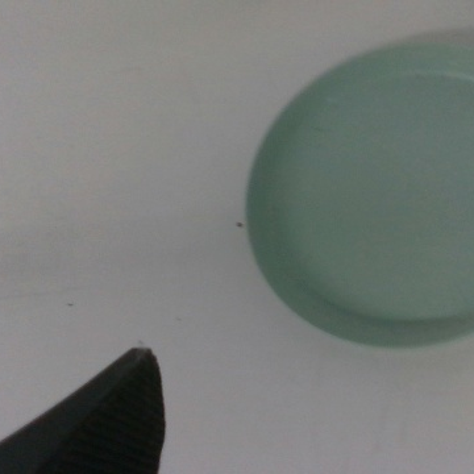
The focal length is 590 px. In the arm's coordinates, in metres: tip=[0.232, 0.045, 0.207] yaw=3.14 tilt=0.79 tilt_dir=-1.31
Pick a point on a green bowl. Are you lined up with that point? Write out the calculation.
Green bowl: at (416, 183)
Where the gripper would land if lowered straight down: (426, 457)
Offset right in the image ≈ 0.007 m
Offset up in the image ≈ 0.151 m
Image right, in the arm's axes = (cos(yaw), sin(yaw)) = (cos(3.14), sin(3.14)) = (-1.000, 0.002)
Image up, in the arm's axes = (-sin(yaw), cos(yaw)) = (-0.002, -1.000)
Move = offset right · image right + offset up · image up = 0.007 · (-1.000, 0.002) + 0.151 · (-0.002, -1.000) = (-0.007, -0.151) m
Goal = tip + move = (0.232, 0.045) + (-0.007, -0.151) = (0.225, -0.106) m
Distance to move = √((-0.007)² + (-0.151)²) = 0.151 m
Lined up (within 0.02 m)? 0.151 ≥ 0.02, so no
